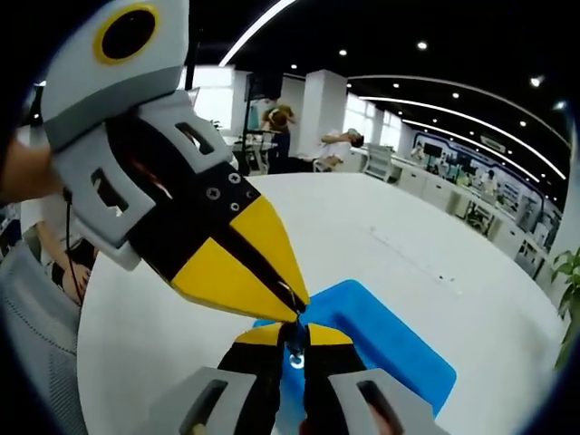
depth of pixel x=291, y=209 - 47.9 cm
measured distance pixel x=399, y=225 to pixel x=245, y=205 - 51.4 cm
pixel x=439, y=317 observed depth - 20.9 cm
viewer distance to pixel x=351, y=123 - 442.0 cm
true distance pixel x=439, y=317 to pixel x=265, y=140 - 227.7 cm
